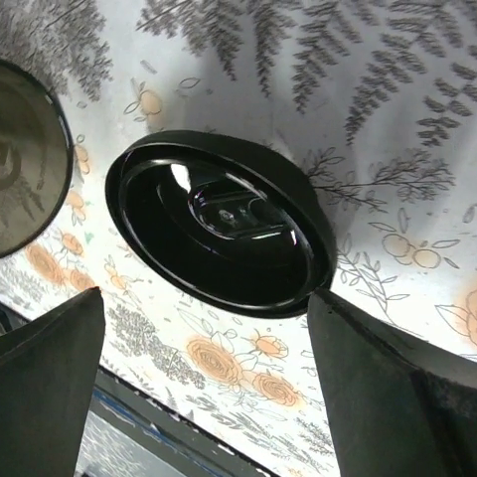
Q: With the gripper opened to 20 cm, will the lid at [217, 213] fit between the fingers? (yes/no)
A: yes
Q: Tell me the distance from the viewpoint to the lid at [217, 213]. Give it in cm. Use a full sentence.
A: The depth at the lid at [217, 213] is 16.1 cm.
